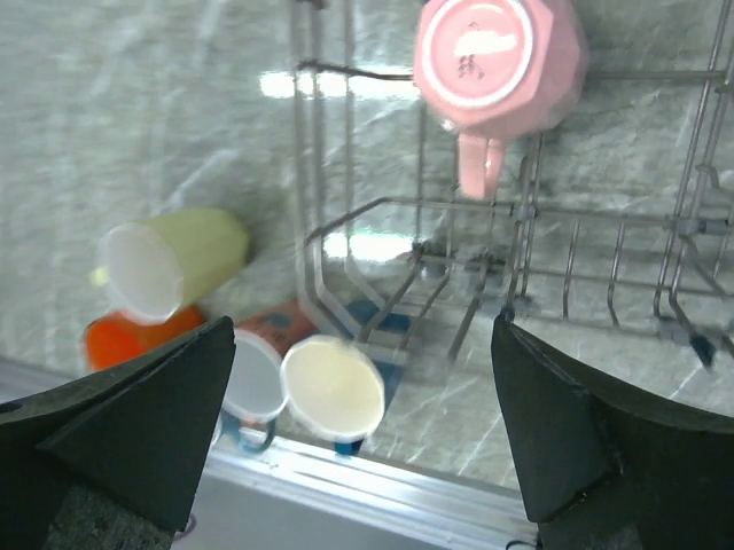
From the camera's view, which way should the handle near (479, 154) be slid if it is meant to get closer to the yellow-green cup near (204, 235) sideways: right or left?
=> left
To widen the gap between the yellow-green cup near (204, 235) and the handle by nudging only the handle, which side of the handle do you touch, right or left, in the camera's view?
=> left
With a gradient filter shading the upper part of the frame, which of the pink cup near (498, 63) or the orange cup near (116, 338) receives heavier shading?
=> the pink cup
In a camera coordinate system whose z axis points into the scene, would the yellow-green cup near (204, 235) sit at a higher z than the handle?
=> yes
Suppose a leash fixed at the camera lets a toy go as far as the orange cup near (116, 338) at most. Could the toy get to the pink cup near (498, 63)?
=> yes
